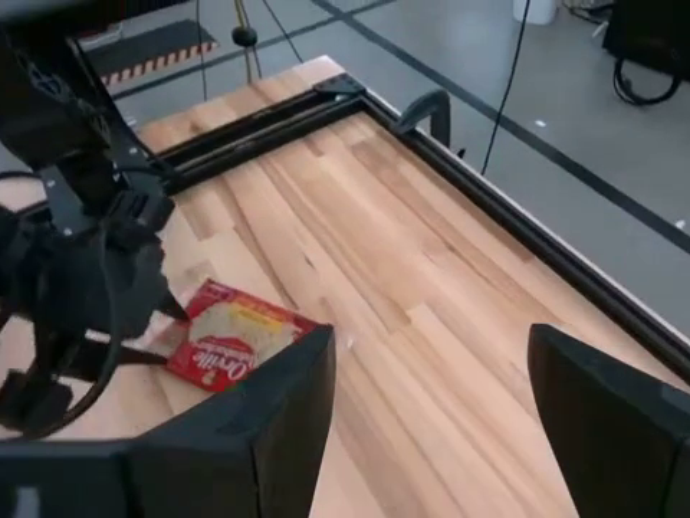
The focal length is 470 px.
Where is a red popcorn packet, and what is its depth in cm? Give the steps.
Position in the image: (239, 330)
Endpoints: (193, 382), (262, 301)
Size in pixels = √((262 − 193)² + (382 − 301)²) = 106 px
Actual size ≈ 10.1 cm
Distance from the camera = focal length × actual size / size in pixels = 470 × 10.1 / 106 = 44.8 cm
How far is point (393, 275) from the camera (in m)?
0.510
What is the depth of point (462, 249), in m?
0.527
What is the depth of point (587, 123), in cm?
207.6
